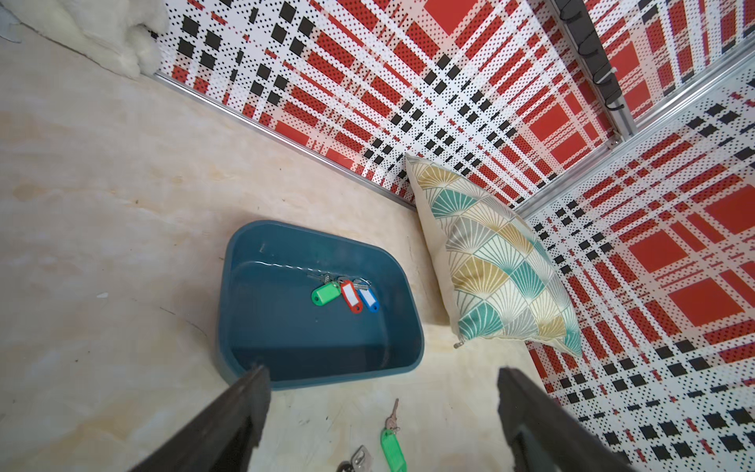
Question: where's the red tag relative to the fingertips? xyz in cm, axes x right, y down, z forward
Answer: (-4.3, 4.1, 29.9)

